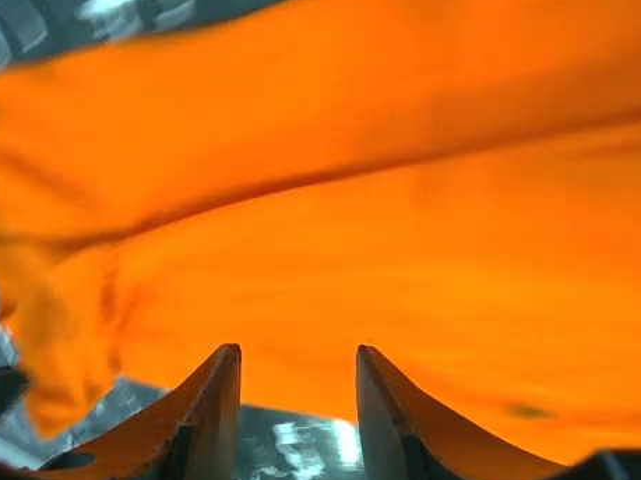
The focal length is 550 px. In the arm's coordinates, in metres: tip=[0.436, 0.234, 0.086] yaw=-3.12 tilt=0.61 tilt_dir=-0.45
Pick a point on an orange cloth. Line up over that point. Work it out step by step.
Orange cloth: at (460, 158)
Where the gripper would land: (401, 240)
Error right in the picture ≈ 0.017 m
Error up in the picture ≈ 0.036 m
Picture right, in the arm's axes = (cos(yaw), sin(yaw)) = (cos(-3.12), sin(-3.12)) = (-1.000, -0.022)
Picture up, in the arm's axes = (-sin(yaw), cos(yaw)) = (0.022, -1.000)
Move = error right · picture right + error up · picture up = 0.017 · (-1.000, -0.022) + 0.036 · (0.022, -1.000) = (-0.016, -0.036) m
Goal = tip + move = (0.436, 0.234) + (-0.016, -0.036) = (0.420, 0.198) m
Length of the move = √((-0.016)² + (-0.036)²) = 0.039 m
Lined up before the move (within 0.02 m)? 0.039 ≥ 0.02, so no
